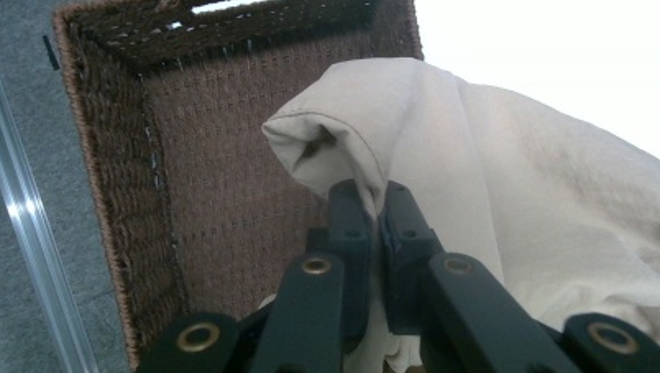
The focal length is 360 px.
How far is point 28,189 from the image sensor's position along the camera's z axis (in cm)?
100.3

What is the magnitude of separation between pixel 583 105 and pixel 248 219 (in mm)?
401

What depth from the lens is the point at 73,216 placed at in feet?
3.337

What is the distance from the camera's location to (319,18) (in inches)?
14.11

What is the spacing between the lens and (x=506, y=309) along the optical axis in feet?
0.197

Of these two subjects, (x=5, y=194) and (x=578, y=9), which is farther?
(x=5, y=194)

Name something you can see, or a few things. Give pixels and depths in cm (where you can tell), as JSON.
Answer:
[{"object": "garment", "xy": [516, 194]}, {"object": "basket", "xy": [107, 194], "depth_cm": 26.5}]

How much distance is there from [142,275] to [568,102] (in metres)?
0.475

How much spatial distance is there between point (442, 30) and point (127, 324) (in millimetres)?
409

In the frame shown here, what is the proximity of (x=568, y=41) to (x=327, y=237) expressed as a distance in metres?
0.459

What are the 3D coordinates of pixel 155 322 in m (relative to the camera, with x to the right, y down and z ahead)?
(-0.146, 0.114, 0.296)

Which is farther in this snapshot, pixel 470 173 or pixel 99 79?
pixel 99 79

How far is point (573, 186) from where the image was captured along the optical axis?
194 millimetres

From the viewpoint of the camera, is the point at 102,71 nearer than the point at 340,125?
No

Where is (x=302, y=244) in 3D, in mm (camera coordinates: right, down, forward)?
(-29, 61, 377)

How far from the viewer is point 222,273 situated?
37.4 cm

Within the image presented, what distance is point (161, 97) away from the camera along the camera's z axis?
36.6 cm

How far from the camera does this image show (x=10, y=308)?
3.320 ft
